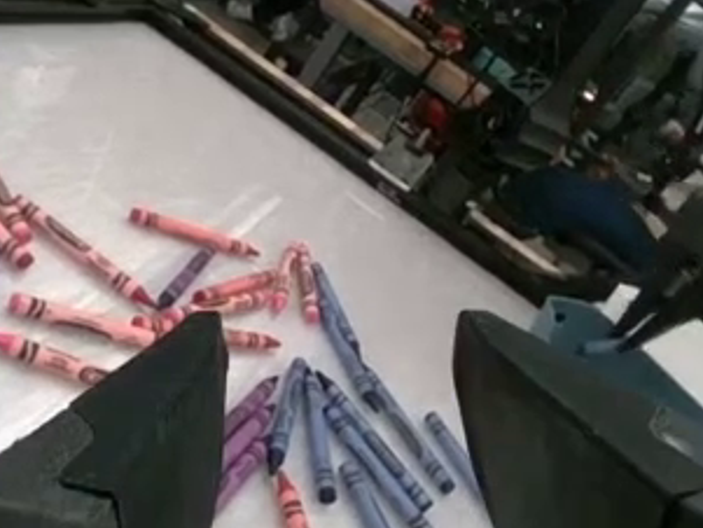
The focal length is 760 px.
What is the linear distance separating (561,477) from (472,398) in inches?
0.92

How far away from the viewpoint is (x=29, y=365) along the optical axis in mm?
293

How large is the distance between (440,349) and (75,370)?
303mm

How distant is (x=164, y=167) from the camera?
519mm

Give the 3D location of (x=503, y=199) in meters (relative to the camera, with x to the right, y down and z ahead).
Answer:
(0.146, -0.064, 0.758)

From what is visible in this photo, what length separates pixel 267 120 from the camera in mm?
758

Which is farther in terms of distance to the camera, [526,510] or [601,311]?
[601,311]

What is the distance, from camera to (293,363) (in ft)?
1.30

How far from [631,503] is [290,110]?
0.71 metres

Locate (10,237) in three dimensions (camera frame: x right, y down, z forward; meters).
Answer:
(-0.155, -0.012, 0.328)

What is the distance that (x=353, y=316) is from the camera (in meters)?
0.51

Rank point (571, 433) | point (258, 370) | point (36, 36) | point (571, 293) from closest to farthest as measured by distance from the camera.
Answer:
point (571, 433) < point (258, 370) < point (36, 36) < point (571, 293)

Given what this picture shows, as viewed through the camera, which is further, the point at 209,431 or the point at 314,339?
the point at 314,339

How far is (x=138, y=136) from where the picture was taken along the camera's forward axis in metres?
0.54

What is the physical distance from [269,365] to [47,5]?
384 millimetres

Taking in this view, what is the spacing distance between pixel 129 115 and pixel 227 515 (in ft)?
1.16

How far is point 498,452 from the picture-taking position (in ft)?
0.31

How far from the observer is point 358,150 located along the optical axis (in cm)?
76.6

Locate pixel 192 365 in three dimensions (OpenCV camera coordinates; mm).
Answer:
(-18, 12, 86)

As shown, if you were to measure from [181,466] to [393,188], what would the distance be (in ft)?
2.24

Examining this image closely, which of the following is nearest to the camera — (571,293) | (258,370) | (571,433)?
(571,433)

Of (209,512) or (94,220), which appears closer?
(209,512)

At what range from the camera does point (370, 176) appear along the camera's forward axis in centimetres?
75.7
